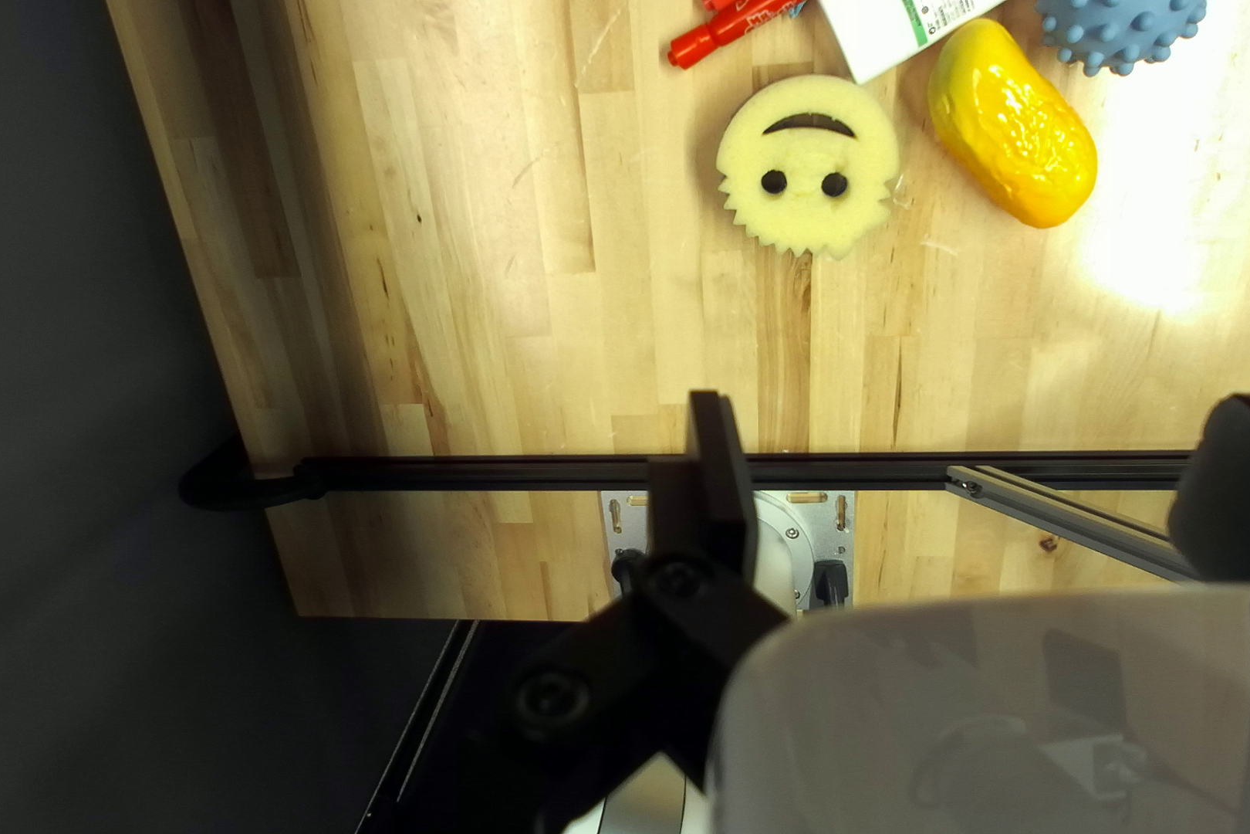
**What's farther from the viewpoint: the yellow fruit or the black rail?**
The black rail

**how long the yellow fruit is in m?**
0.114 m

